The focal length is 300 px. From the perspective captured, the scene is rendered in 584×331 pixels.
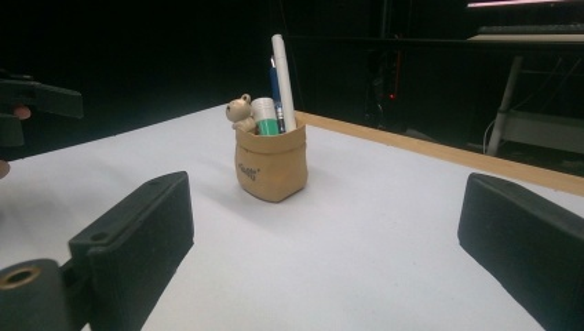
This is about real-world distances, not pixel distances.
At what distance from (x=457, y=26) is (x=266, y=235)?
1905 millimetres

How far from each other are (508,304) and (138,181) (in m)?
0.39

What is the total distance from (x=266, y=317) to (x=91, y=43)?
42.50 inches

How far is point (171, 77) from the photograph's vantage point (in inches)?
46.65

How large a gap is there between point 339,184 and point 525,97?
5.547 ft

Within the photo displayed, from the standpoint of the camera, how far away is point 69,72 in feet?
3.00

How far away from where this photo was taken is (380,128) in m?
2.01

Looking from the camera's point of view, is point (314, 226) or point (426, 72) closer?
point (314, 226)

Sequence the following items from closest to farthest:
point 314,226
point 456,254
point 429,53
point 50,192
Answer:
1. point 456,254
2. point 314,226
3. point 50,192
4. point 429,53

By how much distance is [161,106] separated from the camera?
3.878 ft

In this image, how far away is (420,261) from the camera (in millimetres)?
239

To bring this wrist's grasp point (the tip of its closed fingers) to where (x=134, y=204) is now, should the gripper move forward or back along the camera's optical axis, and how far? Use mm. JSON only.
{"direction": "back", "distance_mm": 42}

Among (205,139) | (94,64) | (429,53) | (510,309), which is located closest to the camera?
(510,309)

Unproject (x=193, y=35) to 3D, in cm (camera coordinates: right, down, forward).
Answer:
(-40.1, -52.7, 120.8)

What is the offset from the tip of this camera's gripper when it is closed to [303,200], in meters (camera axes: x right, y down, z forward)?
(0.003, 0.031, 0.213)

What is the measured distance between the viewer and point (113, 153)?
0.46 metres

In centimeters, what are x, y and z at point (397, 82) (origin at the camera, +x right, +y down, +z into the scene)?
(72.0, -57.3, 205.2)

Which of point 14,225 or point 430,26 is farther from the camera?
point 430,26

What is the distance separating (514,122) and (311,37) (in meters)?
1.05

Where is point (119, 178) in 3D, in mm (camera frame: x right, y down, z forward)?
(-224, 17, 386)

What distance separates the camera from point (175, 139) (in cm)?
50.3

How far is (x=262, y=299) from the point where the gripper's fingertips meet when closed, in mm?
138

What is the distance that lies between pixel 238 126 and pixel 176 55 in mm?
1031

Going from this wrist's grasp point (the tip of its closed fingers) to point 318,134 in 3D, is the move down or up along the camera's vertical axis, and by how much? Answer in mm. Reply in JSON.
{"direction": "up", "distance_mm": 58}

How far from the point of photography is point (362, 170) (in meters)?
0.38

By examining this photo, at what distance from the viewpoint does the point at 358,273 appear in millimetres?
230
